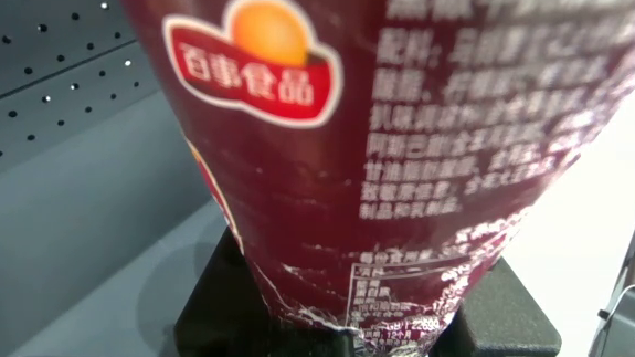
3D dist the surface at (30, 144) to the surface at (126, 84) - 0.09 meters
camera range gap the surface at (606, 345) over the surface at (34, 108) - 0.08 meters
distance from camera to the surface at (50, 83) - 0.29 meters
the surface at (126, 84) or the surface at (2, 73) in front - the surface at (2, 73)
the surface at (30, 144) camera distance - 0.29 meters
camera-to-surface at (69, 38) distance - 0.28 meters
